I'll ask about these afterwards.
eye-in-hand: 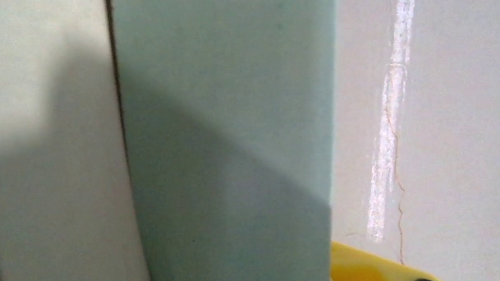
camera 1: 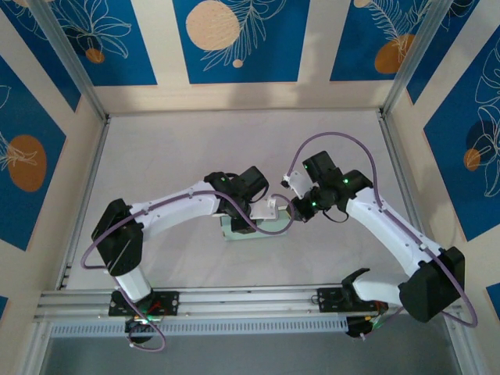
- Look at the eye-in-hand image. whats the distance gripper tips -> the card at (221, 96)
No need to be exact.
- 6cm
